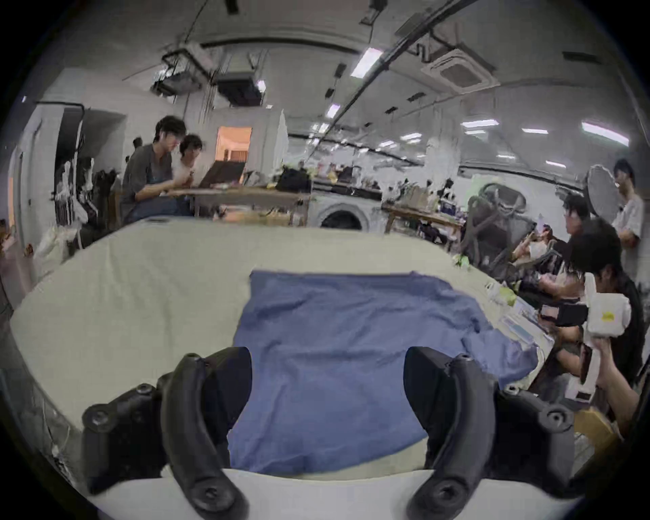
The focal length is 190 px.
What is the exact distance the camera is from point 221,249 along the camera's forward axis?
2.028 feet

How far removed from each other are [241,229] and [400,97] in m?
8.702

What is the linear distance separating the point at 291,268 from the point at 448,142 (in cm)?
740.9

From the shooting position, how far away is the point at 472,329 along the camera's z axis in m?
0.387

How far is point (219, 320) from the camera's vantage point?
0.321m

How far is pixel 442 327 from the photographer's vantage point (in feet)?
1.287

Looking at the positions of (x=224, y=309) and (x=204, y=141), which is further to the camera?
(x=204, y=141)

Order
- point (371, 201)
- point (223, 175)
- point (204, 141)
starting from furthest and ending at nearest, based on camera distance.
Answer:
point (204, 141), point (371, 201), point (223, 175)

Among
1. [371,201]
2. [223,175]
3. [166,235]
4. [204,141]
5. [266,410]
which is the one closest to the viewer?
[266,410]

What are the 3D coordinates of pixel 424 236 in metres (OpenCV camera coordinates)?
(2.285, -0.565, 4.076)

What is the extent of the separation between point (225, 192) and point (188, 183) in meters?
0.315

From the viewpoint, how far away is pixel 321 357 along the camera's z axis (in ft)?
0.946

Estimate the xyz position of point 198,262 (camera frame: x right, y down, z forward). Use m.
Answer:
(-0.379, 0.007, 0.498)

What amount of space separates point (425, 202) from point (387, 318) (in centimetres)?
149.7

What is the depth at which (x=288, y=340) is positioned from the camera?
1.020ft

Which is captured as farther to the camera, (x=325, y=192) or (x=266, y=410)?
(x=325, y=192)

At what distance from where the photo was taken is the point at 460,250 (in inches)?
48.37

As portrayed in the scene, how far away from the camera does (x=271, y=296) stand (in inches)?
16.18

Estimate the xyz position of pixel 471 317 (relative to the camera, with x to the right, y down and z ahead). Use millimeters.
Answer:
(405, 156, 419)

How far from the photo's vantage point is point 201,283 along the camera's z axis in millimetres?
413

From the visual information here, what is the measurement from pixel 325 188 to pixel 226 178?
0.752 m

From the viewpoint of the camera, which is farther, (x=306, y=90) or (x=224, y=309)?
(x=306, y=90)

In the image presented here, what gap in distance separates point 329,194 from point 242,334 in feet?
4.132
